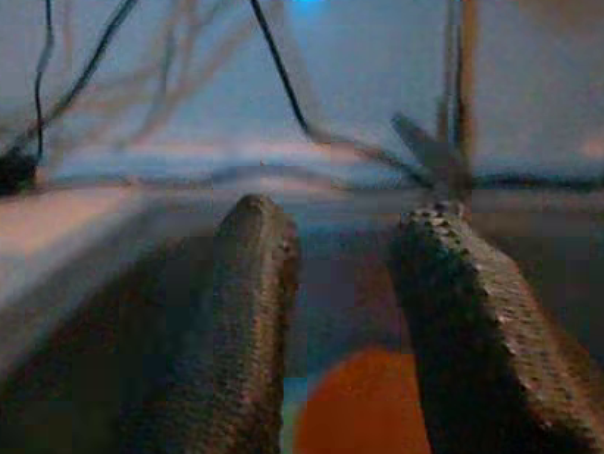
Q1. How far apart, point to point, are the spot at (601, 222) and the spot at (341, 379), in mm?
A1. 247 mm

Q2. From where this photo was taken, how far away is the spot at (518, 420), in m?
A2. 0.061 m

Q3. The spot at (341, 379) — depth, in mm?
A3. 478 mm

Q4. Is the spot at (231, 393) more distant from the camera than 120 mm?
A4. no

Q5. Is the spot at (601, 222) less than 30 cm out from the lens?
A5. no

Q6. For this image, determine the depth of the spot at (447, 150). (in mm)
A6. 474 mm

